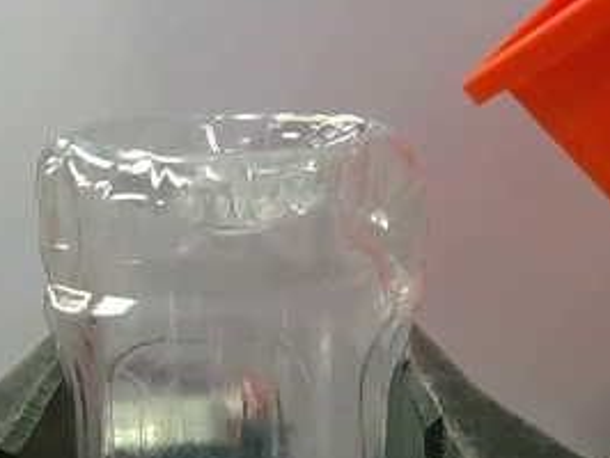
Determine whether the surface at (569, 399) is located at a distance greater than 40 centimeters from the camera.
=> yes
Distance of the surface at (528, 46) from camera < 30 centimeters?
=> no
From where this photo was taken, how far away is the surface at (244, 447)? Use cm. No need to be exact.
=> approx. 13 centimeters
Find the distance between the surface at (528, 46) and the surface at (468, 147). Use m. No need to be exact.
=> approx. 0.39 meters
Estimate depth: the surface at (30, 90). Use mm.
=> approx. 823 millimeters
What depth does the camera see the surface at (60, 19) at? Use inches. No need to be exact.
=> approx. 33 inches
